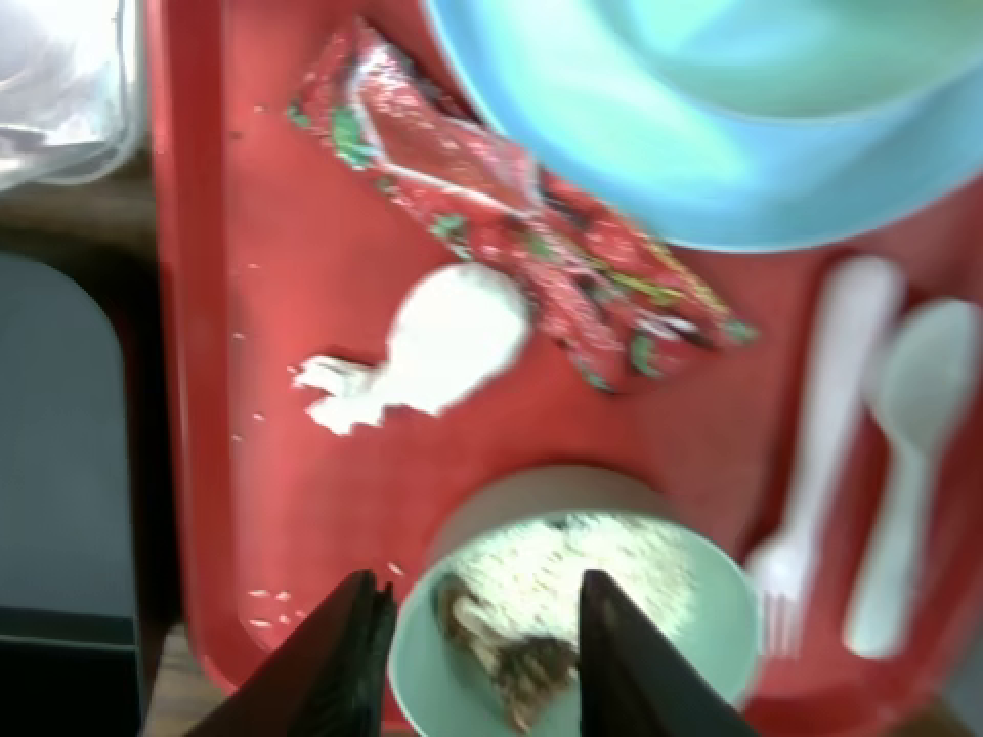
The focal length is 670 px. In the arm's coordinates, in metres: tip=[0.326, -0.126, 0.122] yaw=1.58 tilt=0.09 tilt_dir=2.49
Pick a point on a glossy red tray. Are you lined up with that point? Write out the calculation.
Glossy red tray: pixel (293, 256)
Spot straight below the gripper: (461, 327)
Error right in the image ≈ -0.051 m
Error up in the image ≈ 0.021 m
Image right, in the arm's axes = (cos(yaw), sin(yaw)) = (cos(1.58), sin(1.58)) = (-0.009, 1.000)
Image up, in the arm's axes = (-sin(yaw), cos(yaw)) = (-1.000, -0.009)
Move = error right · image right + error up · image up = -0.051 · (-0.009, 1.000) + 0.021 · (-1.000, -0.009) = (-0.021, -0.051) m
New position = tip + move = (0.326, -0.126) + (-0.021, -0.051) = (0.305, -0.177) m
Distance to move = √((-0.021)² + (-0.051)²) = 0.055 m
Lined up (within 0.02 m)? 0.055 ≥ 0.02, so no
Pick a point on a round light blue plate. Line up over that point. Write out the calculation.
Round light blue plate: pixel (736, 185)
Spot straight below the gripper: (461, 327)
Error right in the image ≈ 0.081 m
Error up in the image ≈ 0.044 m
Image right, in the arm's axes = (cos(yaw), sin(yaw)) = (cos(1.58), sin(1.58)) = (-0.009, 1.000)
Image up, in the arm's axes = (-sin(yaw), cos(yaw)) = (-1.000, -0.009)
Move = error right · image right + error up · image up = 0.081 · (-0.009, 1.000) + 0.044 · (-1.000, -0.009) = (-0.045, 0.081) m
New position = tip + move = (0.326, -0.126) + (-0.045, 0.081) = (0.281, -0.045) m
Distance to move = √((-0.045)² + 0.081²) = 0.093 m
Lined up before the move (within 0.02 m)? 0.093 ≥ 0.02, so no
